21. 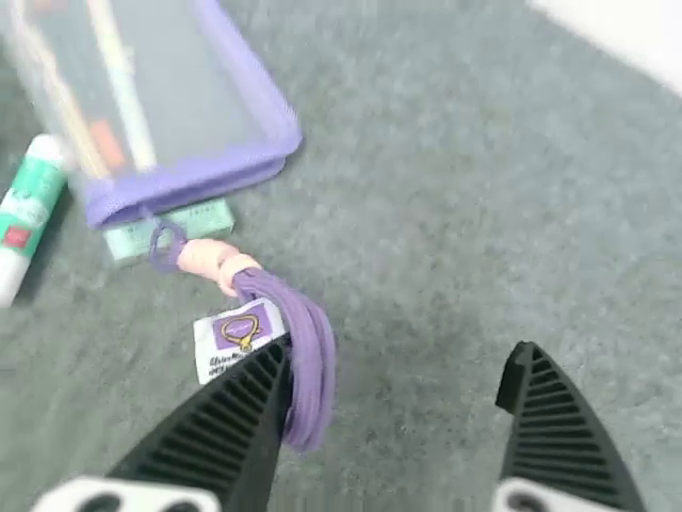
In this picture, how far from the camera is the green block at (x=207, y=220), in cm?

Estimated at 23.9 centimeters.

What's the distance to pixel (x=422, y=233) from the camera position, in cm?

I'd estimate 30.7 centimeters.

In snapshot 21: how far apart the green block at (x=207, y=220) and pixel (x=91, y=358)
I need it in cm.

About 8.2 centimeters.

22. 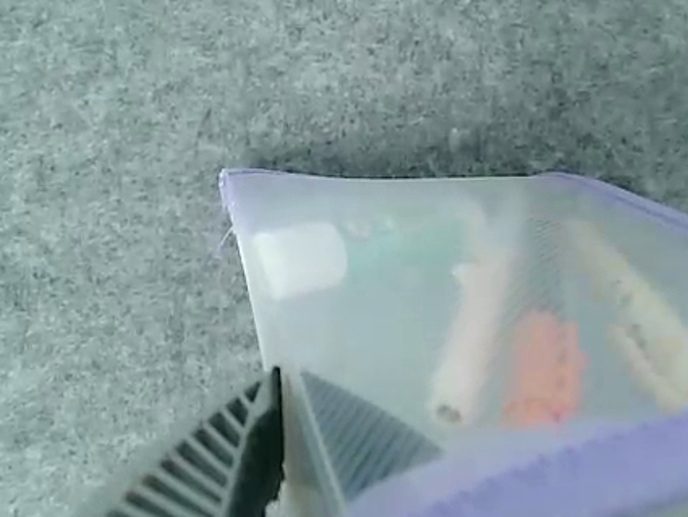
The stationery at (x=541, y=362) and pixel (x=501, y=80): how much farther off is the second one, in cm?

It's 8.4 centimeters deeper.

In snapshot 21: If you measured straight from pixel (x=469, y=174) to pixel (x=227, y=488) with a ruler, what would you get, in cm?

Somewhere around 29.6 centimeters.

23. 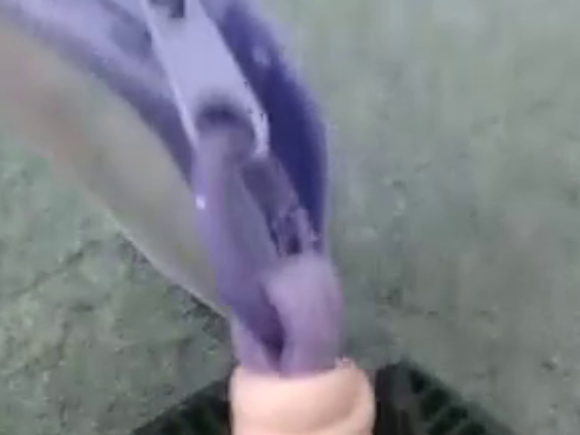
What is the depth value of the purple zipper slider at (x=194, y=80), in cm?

Maybe 10.0 centimeters.

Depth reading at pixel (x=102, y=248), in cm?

Around 30.4 centimeters.

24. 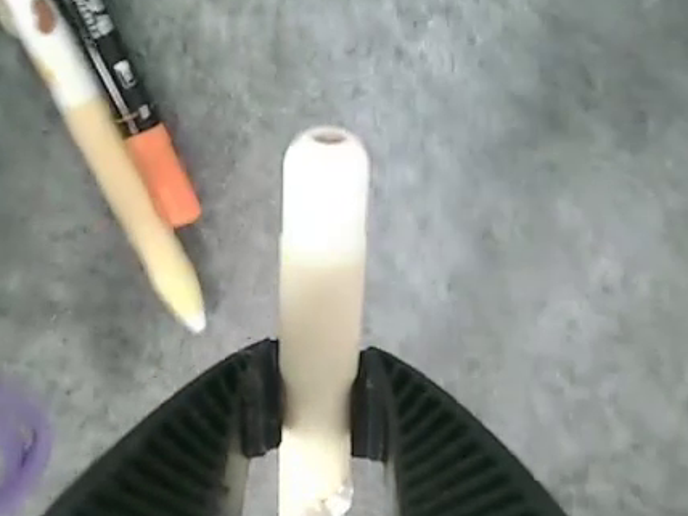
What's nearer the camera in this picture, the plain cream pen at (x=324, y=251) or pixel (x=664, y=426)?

The plain cream pen at (x=324, y=251) is closer.

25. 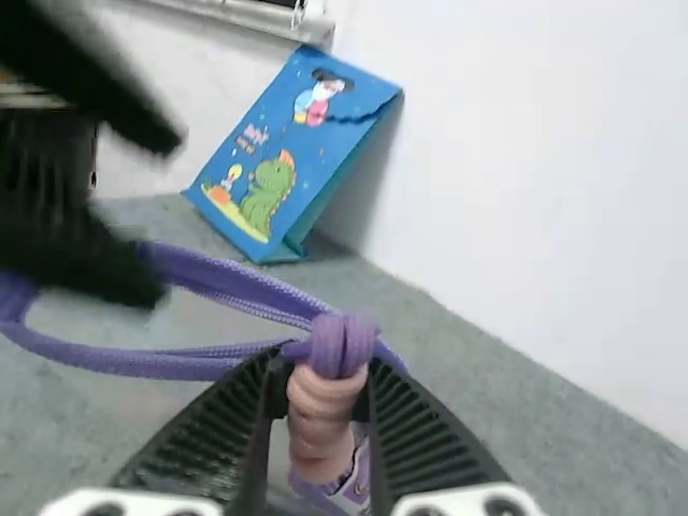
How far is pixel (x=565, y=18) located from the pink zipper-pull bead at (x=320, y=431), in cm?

It comes to 46.6 centimeters.

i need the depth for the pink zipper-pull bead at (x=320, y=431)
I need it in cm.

10.6 centimeters, roughly.

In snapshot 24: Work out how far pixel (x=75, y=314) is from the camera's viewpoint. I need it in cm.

It's roughly 21.1 centimeters from the lens.

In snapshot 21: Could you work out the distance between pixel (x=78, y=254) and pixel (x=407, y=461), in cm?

Looks like 19.5 centimeters.

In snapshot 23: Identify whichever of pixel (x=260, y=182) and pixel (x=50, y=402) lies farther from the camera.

Pixel (x=50, y=402) is farther.

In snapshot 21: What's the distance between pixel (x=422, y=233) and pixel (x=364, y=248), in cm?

Around 4.3 centimeters.

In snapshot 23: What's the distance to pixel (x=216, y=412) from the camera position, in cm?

It's roughly 11.6 centimeters from the lens.

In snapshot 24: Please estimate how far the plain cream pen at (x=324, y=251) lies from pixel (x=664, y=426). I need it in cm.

roughly 15.6 centimeters

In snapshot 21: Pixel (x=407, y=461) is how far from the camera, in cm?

That's 25.3 centimeters.

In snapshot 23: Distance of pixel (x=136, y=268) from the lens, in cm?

Roughly 30.0 centimeters.

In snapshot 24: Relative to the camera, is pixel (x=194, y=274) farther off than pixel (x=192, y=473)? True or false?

True.

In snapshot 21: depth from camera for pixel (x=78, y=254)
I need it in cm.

Looks like 23.1 centimeters.

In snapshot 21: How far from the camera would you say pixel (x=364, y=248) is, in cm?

It's 28.8 centimeters away.

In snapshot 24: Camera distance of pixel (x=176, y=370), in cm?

Depth: 21.7 centimeters.

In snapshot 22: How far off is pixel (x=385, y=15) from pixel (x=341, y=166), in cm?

Just about 6.2 centimeters.

